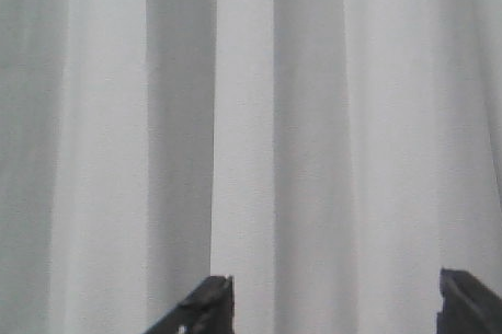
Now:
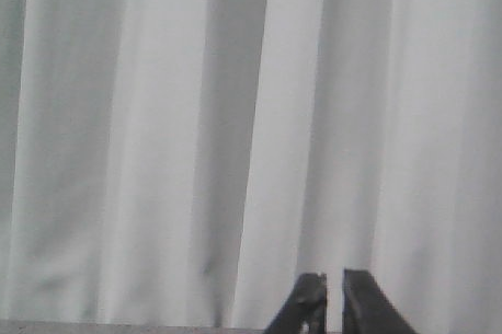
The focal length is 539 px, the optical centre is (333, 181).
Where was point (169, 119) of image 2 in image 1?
[116, 250]
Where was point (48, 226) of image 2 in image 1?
out of view
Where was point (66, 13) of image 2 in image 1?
out of view
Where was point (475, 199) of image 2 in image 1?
hidden
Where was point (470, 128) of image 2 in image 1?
[447, 223]
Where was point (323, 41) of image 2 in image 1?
[279, 148]
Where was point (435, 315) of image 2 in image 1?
out of view
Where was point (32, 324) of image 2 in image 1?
out of view
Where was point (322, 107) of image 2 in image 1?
[285, 217]
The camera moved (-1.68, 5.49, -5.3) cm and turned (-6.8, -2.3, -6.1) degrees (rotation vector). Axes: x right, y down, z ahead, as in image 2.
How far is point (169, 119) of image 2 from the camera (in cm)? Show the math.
Same point in image 1: (116, 250)
Lens distortion: small
With the camera's turn undone = (116, 250) rotated by (6.8, 2.3, 6.1) degrees = (139, 163)
Parallax in y = 163 − 119 = 44 px
Pixels from centre = 163 − 181 = -18 px
Depth = (focal length × move down − pixels from centre × move ahead) / parallax = (539 × 5.49 − (-18) × (-5.3)) / 44 = (2959.11 − 95.4) / 44 = 2863.71 / 44 = 65.1 cm
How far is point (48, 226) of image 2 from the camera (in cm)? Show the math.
Same point in image 1: out of view, so can't triangulate
Depth by eye ≈ 67.5 cm
